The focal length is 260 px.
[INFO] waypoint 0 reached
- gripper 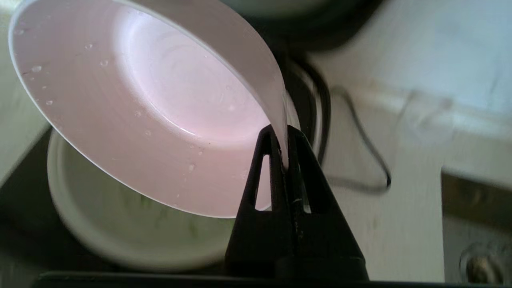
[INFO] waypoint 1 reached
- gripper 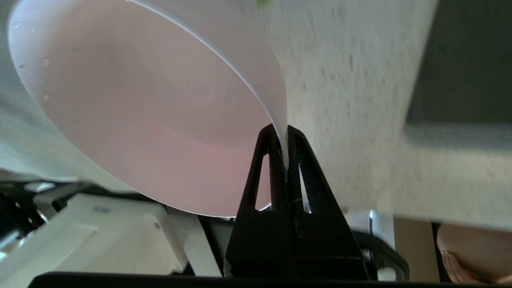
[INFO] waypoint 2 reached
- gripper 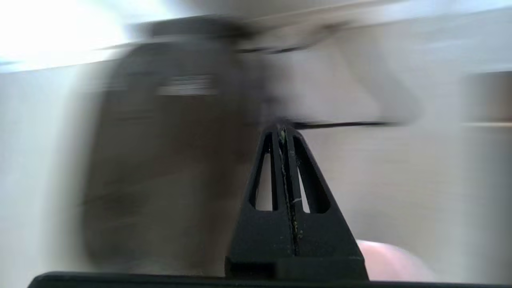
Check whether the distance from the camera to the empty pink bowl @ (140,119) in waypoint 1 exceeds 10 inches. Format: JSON {"value": false}
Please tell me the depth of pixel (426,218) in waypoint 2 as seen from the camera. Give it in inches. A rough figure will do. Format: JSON {"value_in": 14}
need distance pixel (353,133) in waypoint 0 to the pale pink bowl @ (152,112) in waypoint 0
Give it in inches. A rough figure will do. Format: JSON {"value_in": 16}
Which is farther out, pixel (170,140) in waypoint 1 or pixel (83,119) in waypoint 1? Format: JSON {"value": "pixel (170,140) in waypoint 1"}
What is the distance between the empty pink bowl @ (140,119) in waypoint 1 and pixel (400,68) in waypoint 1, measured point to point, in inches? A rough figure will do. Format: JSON {"value_in": 6}
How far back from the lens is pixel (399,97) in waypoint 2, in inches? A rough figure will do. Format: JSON {"value_in": 16}
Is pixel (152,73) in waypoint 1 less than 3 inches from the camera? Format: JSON {"value": false}
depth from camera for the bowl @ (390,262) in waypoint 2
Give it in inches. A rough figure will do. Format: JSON {"value_in": 14}
